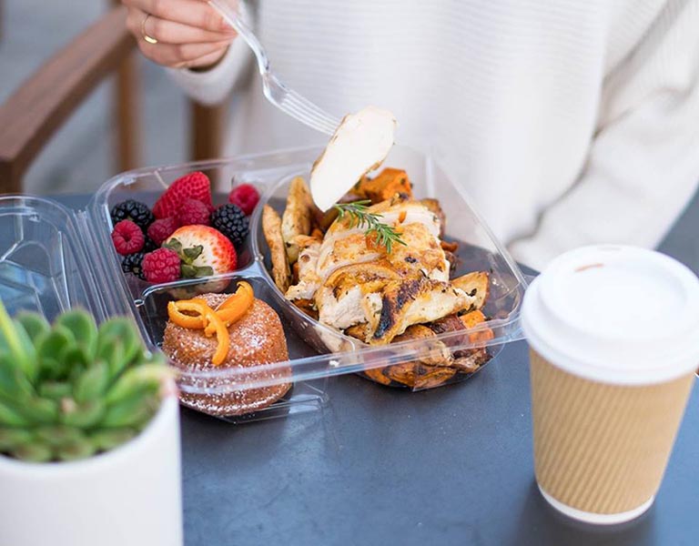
Q1. Grasp planning: width of the strawberry near (202, 251)? Roughly is fine. Use a full sentence.
A1. For the strawberry near (202, 251), the width is 3 cm.

